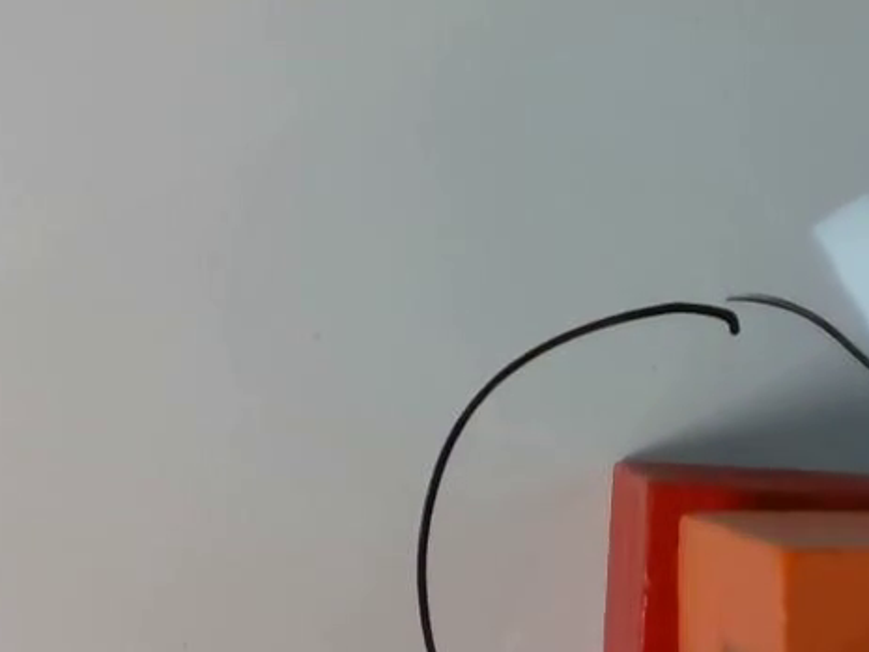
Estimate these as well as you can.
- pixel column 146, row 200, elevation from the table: 0 millimeters.
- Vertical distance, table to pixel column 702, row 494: 54 millimeters.
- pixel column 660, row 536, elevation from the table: 54 millimeters.
